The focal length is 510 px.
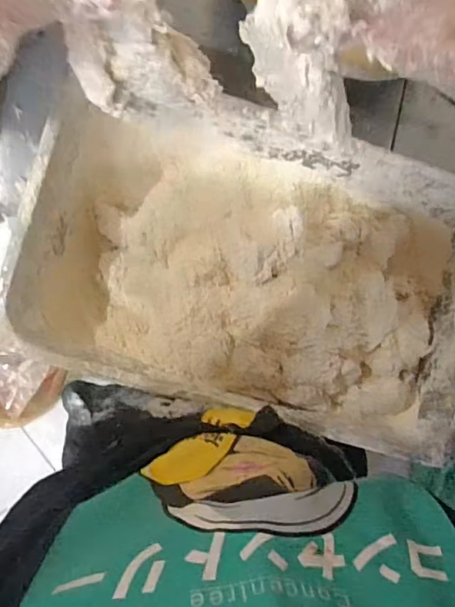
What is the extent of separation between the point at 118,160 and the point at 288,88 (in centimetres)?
37.2

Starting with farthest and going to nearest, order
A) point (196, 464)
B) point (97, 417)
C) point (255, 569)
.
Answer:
1. point (97, 417)
2. point (196, 464)
3. point (255, 569)

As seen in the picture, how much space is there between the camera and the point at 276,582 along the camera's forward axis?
224mm

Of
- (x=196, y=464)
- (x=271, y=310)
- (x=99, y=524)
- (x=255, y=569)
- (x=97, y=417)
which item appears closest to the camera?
(x=255, y=569)

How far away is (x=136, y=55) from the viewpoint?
0.296 meters

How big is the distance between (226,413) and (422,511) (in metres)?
0.243

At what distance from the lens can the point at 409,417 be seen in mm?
625

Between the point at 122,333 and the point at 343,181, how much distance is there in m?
0.330

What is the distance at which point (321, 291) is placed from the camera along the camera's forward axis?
23.76 inches

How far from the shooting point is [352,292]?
60.4cm

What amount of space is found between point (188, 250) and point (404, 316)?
0.939ft

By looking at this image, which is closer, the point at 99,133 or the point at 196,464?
the point at 196,464

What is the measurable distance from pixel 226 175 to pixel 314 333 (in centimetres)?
23.7

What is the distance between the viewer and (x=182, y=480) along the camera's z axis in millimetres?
359

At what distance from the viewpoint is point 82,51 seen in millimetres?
292

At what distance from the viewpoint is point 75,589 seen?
0.236 m

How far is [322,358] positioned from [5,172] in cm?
45.8

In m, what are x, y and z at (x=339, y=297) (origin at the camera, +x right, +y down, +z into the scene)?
(0.134, -0.007, 0.603)

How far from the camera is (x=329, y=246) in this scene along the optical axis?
61.5 cm

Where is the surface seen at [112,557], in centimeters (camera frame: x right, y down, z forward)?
(-5.7, 12.6, 25.5)

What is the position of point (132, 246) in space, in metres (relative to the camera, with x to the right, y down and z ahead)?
(-0.112, -0.067, 0.628)

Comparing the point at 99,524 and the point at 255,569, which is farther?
the point at 99,524
